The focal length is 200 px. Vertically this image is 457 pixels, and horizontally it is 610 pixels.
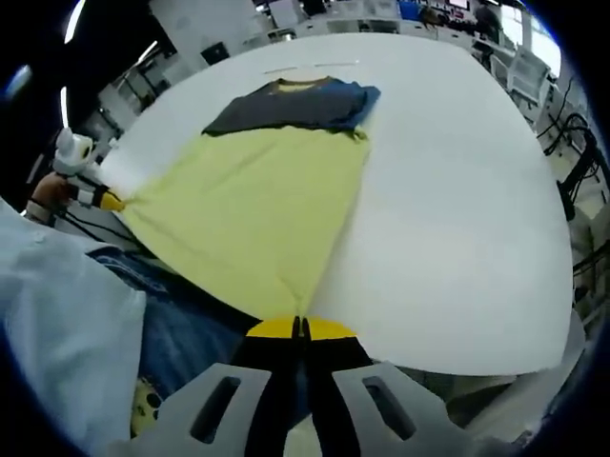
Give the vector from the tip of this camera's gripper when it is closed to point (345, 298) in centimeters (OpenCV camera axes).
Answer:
(2.6, 0.4, 3.3)

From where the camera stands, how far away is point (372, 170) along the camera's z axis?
21.2 centimetres

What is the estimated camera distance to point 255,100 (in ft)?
1.16

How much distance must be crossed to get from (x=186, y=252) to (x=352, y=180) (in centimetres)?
19.1

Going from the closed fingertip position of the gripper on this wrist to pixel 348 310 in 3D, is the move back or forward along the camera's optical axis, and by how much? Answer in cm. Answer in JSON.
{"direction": "forward", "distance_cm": 2.8}

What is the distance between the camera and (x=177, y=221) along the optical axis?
0.22 metres

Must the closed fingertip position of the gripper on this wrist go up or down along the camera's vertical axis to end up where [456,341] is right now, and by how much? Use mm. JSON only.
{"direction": "down", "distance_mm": 40}

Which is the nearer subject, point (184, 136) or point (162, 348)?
point (162, 348)

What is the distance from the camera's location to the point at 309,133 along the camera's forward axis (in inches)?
10.22

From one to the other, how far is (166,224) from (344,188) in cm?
22.1

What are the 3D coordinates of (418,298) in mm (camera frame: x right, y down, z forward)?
(98, 59, 142)

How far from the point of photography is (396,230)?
0.17 m

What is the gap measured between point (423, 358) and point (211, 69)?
154.1 cm

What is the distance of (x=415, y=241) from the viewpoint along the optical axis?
0.539 feet

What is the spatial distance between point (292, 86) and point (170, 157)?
1.073 ft

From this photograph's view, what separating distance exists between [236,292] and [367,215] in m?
0.14

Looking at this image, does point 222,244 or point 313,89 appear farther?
point 313,89

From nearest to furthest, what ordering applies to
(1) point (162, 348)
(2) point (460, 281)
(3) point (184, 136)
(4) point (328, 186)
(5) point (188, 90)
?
(1) point (162, 348)
(2) point (460, 281)
(4) point (328, 186)
(3) point (184, 136)
(5) point (188, 90)

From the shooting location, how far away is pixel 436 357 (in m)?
0.11

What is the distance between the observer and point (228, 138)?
311 mm

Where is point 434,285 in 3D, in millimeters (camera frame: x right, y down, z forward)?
(114, 49, 142)

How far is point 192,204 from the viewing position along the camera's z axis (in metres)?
0.23

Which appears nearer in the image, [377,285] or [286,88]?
[377,285]

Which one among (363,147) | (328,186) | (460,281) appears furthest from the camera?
(363,147)

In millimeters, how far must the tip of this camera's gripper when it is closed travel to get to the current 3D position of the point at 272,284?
43

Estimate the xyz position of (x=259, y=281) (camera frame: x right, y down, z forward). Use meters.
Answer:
(-0.033, 0.042, 0.153)

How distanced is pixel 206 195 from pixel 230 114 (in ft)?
0.75
